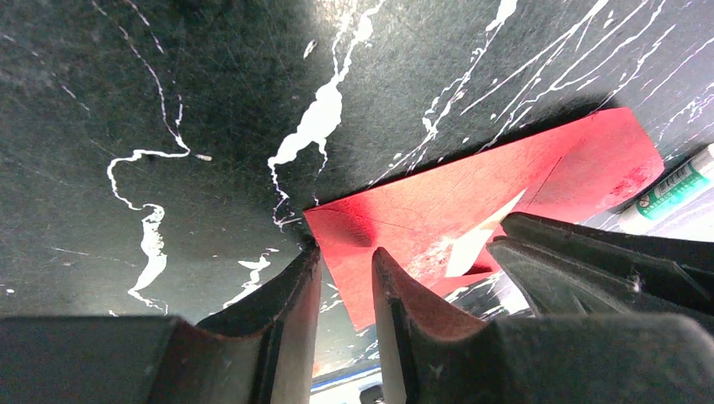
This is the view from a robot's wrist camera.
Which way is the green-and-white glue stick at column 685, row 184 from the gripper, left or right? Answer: Should be right.
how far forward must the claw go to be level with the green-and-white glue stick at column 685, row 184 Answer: Around 7.7 centimeters forward.
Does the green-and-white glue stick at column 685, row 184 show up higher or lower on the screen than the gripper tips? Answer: In the image, the green-and-white glue stick at column 685, row 184 appears higher than the gripper tips.
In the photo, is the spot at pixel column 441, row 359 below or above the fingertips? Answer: The spot at pixel column 441, row 359 appears below the fingertips in the photo.
